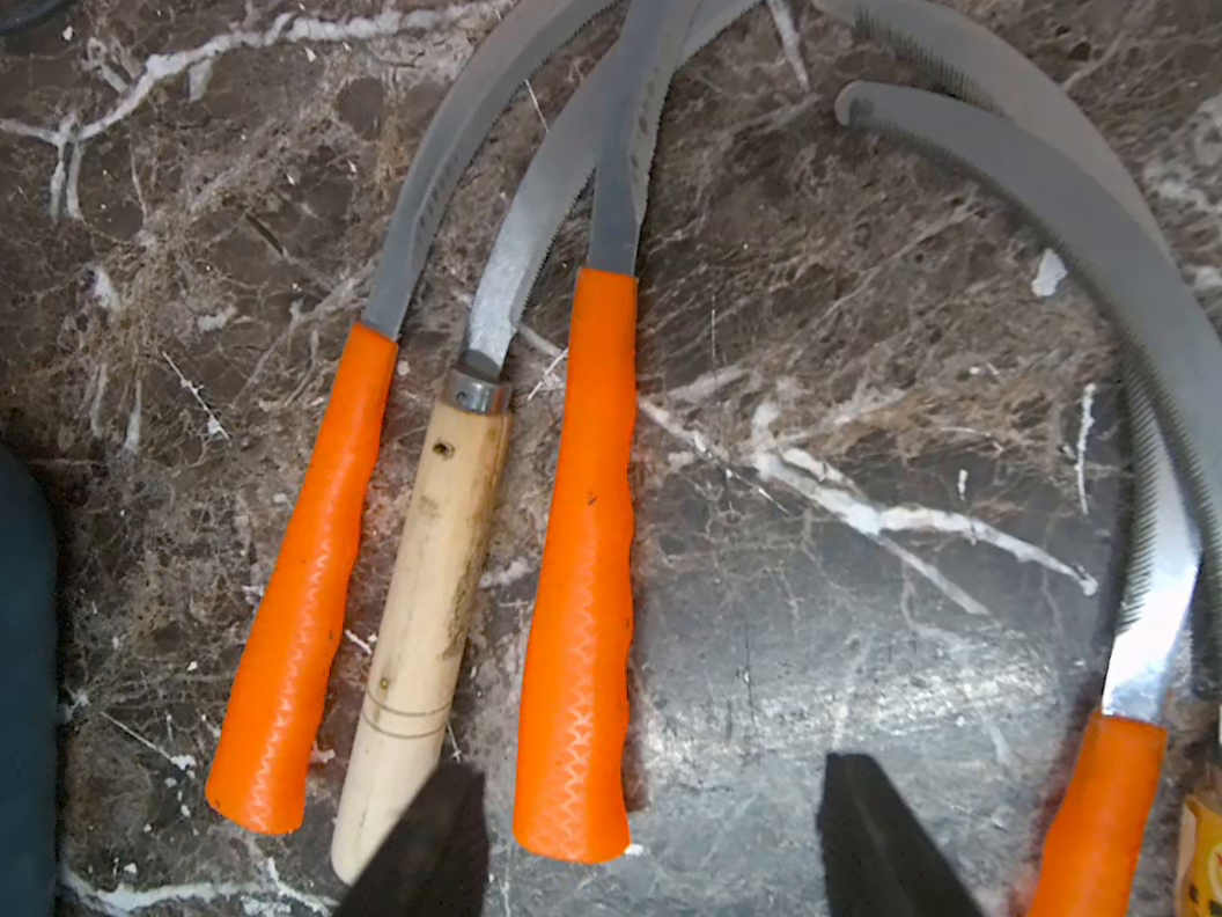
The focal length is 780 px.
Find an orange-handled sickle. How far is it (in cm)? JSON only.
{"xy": [275, 705], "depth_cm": 22.7}
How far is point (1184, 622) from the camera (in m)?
0.17
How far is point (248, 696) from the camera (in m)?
0.23
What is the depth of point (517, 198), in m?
0.20
